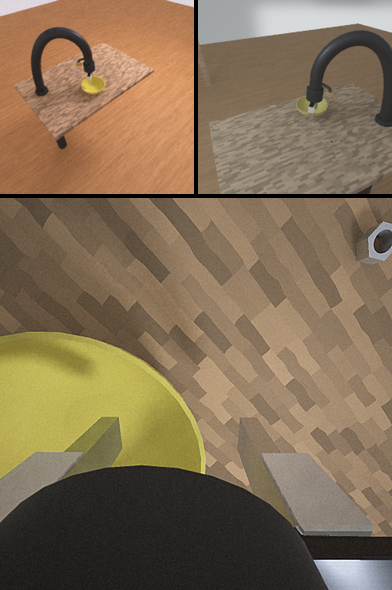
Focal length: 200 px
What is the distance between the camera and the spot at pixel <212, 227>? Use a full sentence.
From the viewpoint of this photo, the spot at pixel <212, 227> is 131 mm away.
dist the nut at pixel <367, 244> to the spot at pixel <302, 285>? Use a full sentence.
As the crow flies, the nut at pixel <367, 244> to the spot at pixel <302, 285> is 41 mm.
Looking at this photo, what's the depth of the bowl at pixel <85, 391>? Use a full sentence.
From where the picture was taken, the bowl at pixel <85, 391> is about 159 mm away.
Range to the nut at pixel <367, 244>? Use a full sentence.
The nut at pixel <367, 244> is at a depth of 129 mm.
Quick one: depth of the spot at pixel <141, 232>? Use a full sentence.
The picture puts the spot at pixel <141, 232> at a depth of 130 mm.
